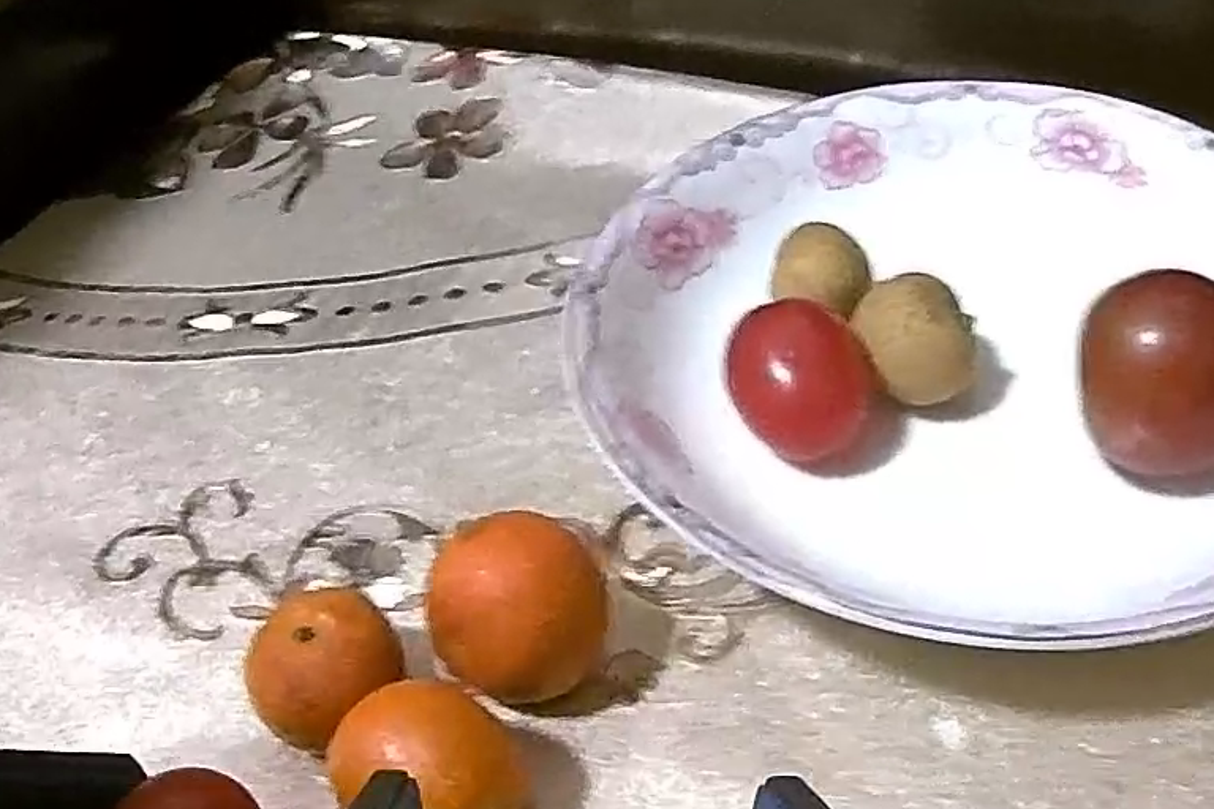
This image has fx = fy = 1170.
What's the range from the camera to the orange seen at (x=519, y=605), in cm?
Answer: Its depth is about 20.0cm.
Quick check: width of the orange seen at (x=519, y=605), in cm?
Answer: Maybe 3.3cm.
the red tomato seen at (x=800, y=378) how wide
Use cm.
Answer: I'd say 2.7cm.
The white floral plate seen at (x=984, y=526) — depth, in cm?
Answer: Approximately 22.1cm.
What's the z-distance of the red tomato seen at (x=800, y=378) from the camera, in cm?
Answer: Depth: 22.7cm.
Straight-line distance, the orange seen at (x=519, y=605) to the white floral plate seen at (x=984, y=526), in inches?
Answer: About 3.6in.
